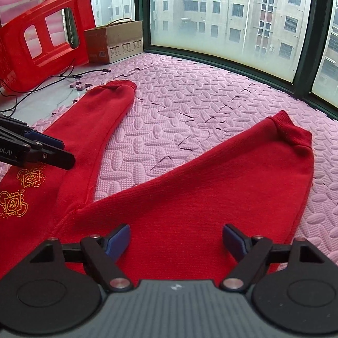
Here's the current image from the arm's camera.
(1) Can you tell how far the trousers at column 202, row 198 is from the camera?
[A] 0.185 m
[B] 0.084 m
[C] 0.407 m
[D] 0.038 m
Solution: [A]
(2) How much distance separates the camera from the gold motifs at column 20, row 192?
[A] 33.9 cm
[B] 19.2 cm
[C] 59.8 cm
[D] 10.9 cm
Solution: [B]
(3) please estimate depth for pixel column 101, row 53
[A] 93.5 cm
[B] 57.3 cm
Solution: [B]
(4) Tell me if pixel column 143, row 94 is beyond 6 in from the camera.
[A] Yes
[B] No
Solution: [A]
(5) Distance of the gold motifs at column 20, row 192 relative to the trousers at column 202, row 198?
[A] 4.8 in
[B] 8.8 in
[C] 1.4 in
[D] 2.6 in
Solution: [B]
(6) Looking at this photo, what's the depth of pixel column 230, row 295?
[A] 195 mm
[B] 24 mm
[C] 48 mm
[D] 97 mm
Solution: [C]
